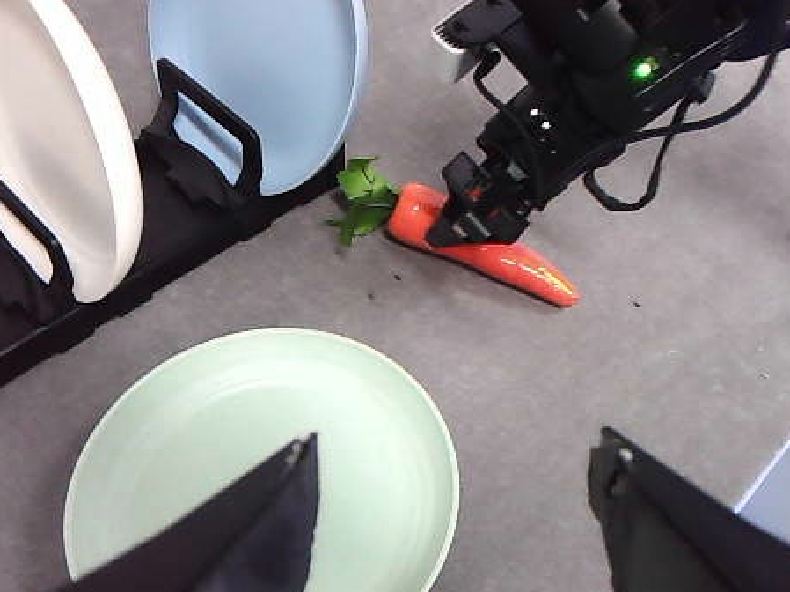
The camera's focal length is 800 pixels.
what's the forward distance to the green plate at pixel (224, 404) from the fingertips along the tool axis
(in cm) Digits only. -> 30.8
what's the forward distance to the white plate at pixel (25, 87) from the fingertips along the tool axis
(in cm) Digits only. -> 37.2
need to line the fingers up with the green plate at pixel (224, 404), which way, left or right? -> left
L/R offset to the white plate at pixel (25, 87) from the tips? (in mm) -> left by 251
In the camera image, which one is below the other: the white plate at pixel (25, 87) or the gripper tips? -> the gripper tips
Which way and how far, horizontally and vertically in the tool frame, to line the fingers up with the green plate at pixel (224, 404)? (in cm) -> left by 13.7 / down by 15.1
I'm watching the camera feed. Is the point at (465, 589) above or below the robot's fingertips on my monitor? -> below
